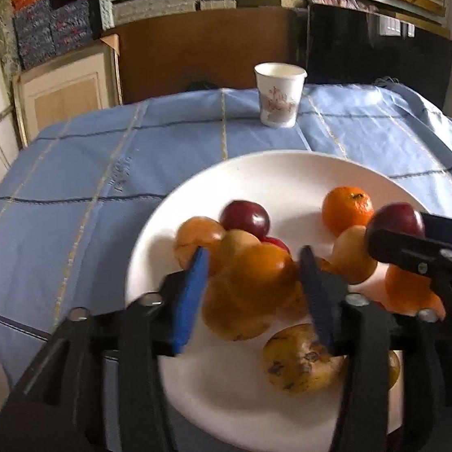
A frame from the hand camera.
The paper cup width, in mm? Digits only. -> 59
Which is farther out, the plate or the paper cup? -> paper cup
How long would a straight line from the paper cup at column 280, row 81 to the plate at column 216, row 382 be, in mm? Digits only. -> 328
